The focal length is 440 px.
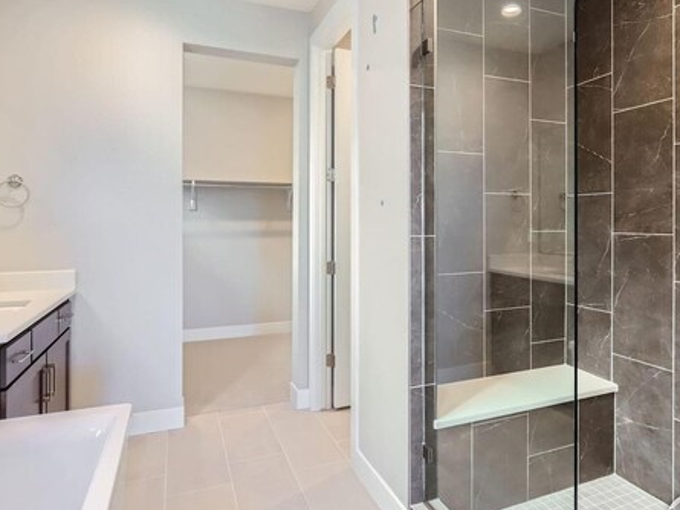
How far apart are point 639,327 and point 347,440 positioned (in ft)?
5.48

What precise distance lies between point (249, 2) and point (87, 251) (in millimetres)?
1830

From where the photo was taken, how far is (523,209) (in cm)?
174

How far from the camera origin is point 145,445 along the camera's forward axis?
2.60m

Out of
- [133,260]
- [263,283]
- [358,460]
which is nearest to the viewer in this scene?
[358,460]

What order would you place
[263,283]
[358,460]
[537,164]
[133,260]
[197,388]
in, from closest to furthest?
[537,164] → [358,460] → [133,260] → [197,388] → [263,283]

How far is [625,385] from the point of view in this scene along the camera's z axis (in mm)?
2095

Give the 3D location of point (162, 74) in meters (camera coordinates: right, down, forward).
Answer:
(-1.06, -1.09, 2.70)

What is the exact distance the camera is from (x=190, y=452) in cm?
250

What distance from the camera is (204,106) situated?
185 inches

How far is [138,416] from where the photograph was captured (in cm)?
273

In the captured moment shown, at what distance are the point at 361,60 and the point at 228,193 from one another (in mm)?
3131

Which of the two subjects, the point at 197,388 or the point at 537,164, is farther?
the point at 197,388

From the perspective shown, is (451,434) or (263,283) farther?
(263,283)

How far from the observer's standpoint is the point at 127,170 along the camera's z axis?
2.68 metres

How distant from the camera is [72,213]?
8.50ft

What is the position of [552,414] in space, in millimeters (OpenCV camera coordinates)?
(823, 616, 1667)

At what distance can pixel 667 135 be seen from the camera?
6.18 feet

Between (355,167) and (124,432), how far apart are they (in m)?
1.48

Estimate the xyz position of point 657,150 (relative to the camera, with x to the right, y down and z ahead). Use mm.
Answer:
(1455, -479, 1921)

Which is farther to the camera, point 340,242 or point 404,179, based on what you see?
point 340,242

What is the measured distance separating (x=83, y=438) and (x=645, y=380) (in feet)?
7.65

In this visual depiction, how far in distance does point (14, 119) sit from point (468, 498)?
9.58ft
